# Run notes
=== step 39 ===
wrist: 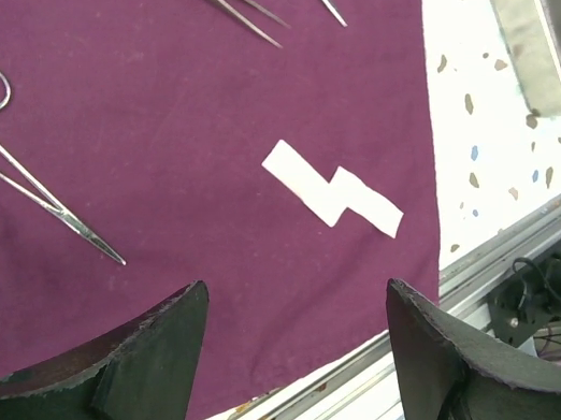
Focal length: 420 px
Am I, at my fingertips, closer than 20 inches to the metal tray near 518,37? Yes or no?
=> yes
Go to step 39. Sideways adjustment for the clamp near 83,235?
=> 4.8 inches to the left
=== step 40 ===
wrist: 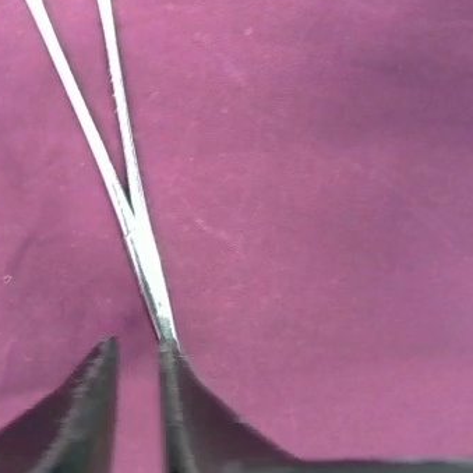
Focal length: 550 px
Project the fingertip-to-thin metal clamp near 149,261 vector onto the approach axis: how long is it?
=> 1.0 inches
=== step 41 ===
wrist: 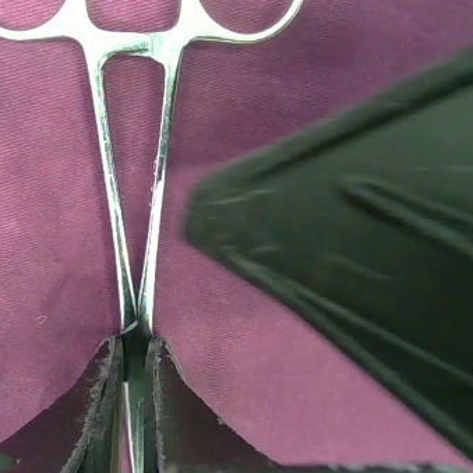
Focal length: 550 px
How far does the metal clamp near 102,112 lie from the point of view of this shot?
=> 5.0 inches
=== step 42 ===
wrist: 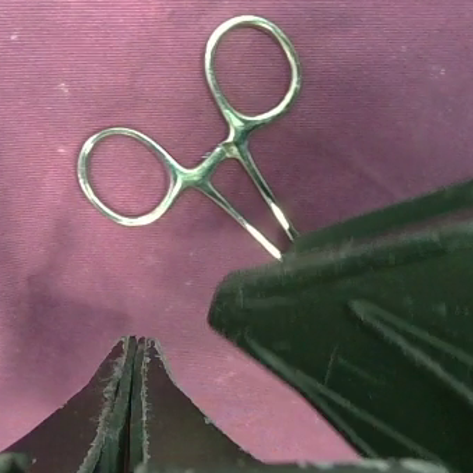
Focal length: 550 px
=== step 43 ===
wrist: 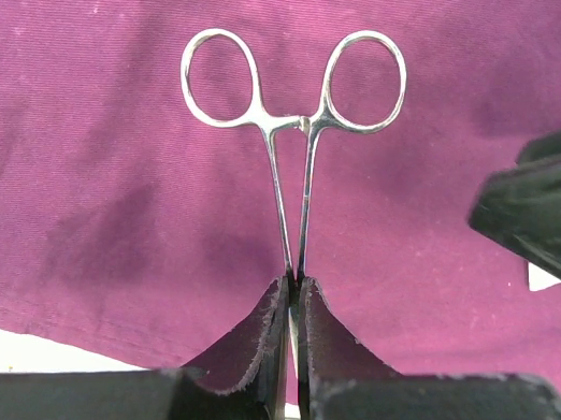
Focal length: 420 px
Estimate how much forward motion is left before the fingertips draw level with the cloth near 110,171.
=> 1.2 inches
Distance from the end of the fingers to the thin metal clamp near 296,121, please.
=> 2.3 inches
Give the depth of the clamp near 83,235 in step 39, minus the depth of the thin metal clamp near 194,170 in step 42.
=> 3.2 inches
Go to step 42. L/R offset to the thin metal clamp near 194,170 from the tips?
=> 0.6 inches to the right
